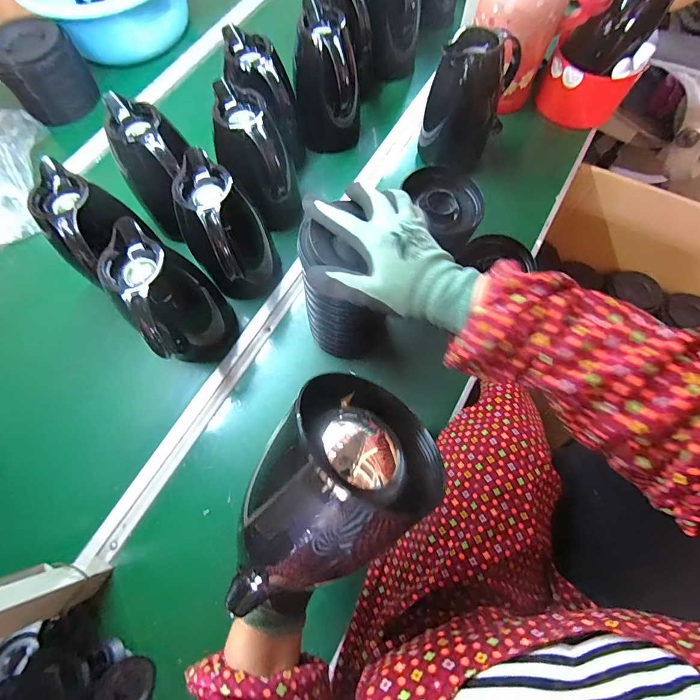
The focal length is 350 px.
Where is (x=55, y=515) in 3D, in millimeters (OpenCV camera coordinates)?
(-505, 283, 603)

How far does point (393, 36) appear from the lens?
29.68 inches

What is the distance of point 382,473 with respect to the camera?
28.3 cm

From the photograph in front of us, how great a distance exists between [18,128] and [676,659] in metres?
1.123

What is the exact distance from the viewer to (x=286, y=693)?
289 millimetres

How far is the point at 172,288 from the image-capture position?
47.4cm

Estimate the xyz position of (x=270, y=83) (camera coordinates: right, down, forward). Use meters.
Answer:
(-0.125, -0.420, 0.556)

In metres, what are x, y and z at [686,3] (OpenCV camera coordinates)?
(0.872, -0.898, 0.914)

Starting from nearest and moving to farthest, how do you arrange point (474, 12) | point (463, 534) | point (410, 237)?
point (410, 237) → point (463, 534) → point (474, 12)

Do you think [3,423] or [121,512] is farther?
[3,423]

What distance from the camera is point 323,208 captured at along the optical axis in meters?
0.338

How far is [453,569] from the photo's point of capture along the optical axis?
0.364m

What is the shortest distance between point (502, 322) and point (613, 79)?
2.453 ft

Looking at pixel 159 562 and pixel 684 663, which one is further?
pixel 159 562

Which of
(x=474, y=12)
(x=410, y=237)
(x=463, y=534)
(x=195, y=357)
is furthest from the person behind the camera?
(x=474, y=12)

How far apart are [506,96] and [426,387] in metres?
0.664

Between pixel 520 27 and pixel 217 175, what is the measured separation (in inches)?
24.05

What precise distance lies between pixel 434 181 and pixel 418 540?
1.635ft

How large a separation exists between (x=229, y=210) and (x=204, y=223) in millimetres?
50

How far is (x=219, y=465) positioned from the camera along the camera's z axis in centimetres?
54.3

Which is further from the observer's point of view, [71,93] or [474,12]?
[71,93]

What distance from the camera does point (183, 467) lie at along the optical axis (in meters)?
0.533

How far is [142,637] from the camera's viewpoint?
0.466 metres
